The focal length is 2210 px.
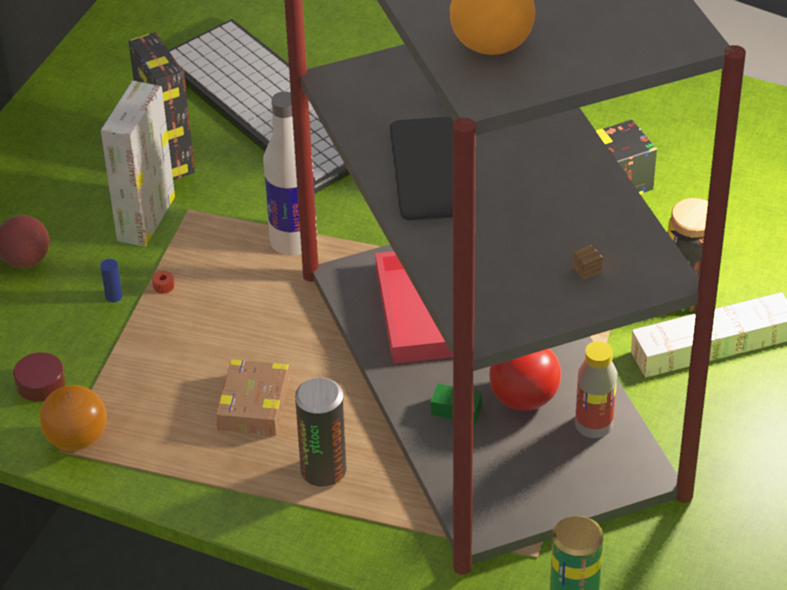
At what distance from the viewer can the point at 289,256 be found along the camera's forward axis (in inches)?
109.68

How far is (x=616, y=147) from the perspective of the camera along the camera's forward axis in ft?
9.24

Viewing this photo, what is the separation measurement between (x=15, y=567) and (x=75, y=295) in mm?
843

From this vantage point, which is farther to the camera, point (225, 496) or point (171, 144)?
point (171, 144)

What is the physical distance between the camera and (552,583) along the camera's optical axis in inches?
91.96

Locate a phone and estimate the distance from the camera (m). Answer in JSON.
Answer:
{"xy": [424, 167], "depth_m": 2.395}

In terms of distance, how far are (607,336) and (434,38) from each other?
70.9 centimetres

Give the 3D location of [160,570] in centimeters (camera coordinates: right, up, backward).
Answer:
(-36.3, -43.0, -344.0)

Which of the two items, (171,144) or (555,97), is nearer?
(555,97)

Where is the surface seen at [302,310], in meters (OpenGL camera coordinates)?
(-0.111, -0.019, -2.718)

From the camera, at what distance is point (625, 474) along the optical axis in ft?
8.20

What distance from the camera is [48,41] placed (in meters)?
3.07

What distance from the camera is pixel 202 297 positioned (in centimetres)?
273.7

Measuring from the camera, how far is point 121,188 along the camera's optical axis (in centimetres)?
274.4

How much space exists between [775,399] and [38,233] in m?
0.93

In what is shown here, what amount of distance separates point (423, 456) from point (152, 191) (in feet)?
1.75

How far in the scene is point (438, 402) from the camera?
2551 millimetres

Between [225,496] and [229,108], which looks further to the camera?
[229,108]
